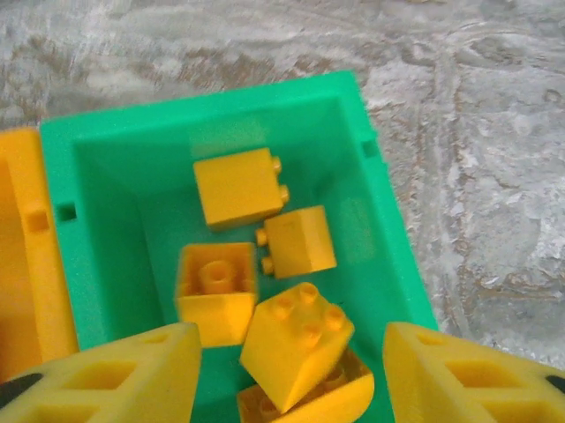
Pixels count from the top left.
What sign is the green bin @ (97, 150)'s horizontal offset from centre if rightward counts as positive, positive or negative?
negative
To get the green bin @ (97, 150) more centred, should the arm rotate the camera a bit left?
yes
